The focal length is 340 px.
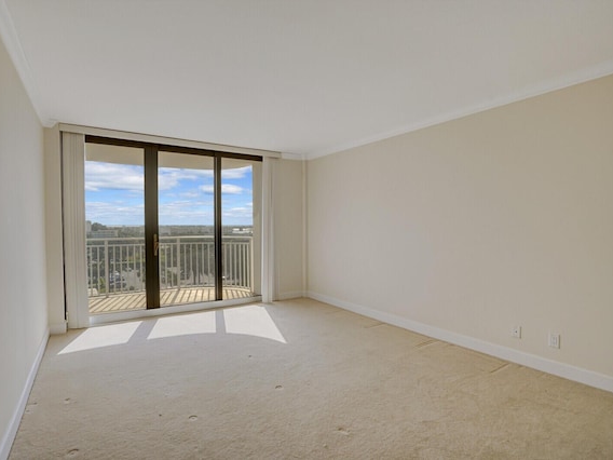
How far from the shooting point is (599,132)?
261 cm

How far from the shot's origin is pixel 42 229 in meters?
3.54

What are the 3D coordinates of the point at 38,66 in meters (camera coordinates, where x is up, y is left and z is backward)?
(1.21, 1.98, -2.47)

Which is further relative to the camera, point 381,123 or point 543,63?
point 381,123

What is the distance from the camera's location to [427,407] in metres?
2.35

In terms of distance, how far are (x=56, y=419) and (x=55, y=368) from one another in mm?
937

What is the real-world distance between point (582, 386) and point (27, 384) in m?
4.19

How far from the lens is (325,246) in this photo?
544 centimetres

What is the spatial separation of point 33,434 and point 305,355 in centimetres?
206

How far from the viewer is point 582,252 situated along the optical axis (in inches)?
107

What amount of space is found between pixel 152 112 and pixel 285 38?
1.99 m

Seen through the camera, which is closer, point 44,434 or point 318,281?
point 44,434

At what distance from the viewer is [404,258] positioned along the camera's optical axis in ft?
13.6

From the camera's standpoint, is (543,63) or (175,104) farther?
(175,104)

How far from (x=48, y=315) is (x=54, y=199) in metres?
1.32

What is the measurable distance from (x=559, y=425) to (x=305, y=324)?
2637 millimetres

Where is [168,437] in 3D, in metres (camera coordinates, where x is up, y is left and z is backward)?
(-1.23, 0.82, -2.00)

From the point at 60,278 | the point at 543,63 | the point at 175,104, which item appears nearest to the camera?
the point at 543,63

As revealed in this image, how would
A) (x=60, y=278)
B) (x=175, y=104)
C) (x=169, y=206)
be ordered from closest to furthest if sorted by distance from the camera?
(x=175, y=104) → (x=60, y=278) → (x=169, y=206)

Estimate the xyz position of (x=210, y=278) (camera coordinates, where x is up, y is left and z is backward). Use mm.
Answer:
(-795, 1583, -5584)

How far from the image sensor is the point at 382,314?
4435mm

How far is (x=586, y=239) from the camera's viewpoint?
269 centimetres

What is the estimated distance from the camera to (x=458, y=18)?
1.96m
